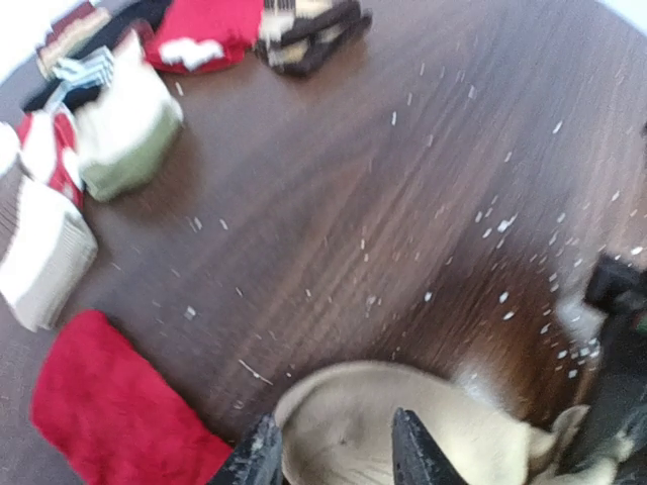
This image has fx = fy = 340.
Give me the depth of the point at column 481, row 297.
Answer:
Its depth is about 160 mm.
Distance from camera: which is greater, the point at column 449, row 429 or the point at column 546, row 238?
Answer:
The point at column 546, row 238 is the farther one.
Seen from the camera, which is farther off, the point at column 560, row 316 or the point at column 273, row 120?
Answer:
That's the point at column 273, row 120.
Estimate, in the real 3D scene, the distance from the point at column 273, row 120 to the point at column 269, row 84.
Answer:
About 34 mm apart.
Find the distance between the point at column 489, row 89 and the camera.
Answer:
The depth is 209 mm.
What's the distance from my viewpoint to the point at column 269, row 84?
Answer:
I'd say 207 mm.
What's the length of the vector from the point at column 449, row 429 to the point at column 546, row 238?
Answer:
Looks like 119 mm.
